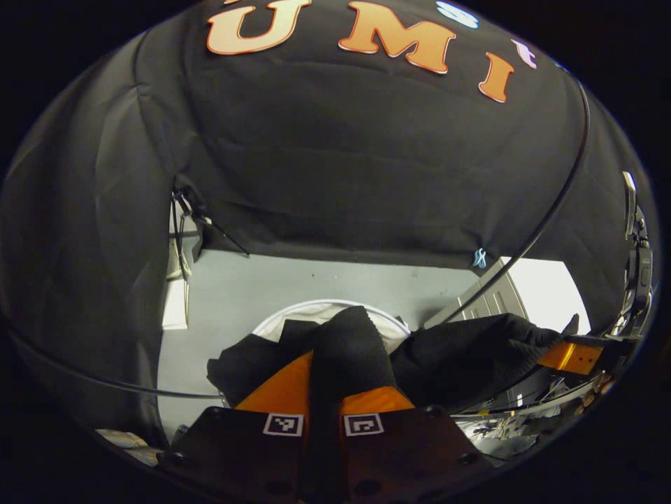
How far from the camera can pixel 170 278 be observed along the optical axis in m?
0.84

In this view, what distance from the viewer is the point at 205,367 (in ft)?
2.13

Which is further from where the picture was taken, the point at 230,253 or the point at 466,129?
the point at 230,253

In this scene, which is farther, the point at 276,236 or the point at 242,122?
the point at 276,236

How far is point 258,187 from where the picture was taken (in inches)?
32.35

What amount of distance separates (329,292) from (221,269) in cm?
55.9

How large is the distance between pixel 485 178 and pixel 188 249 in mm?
1528

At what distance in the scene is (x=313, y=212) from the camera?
3.090ft

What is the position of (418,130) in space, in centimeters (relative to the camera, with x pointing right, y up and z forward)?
(30.2, 49.2, 65.2)

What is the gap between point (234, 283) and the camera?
3.186ft

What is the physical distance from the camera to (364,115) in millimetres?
611

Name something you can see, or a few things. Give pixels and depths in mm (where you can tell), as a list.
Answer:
- white hamper (325, 308): 505 mm
- black garment (465, 356)

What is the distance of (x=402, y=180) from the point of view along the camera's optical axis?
0.83 meters

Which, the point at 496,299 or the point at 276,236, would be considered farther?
the point at 276,236

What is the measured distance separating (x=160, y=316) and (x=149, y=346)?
0.17 metres

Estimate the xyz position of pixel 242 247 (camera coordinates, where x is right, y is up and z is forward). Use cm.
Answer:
(-47.6, 2.8, 108.0)

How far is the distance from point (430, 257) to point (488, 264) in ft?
1.50

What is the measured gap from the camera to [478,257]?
1.20 metres
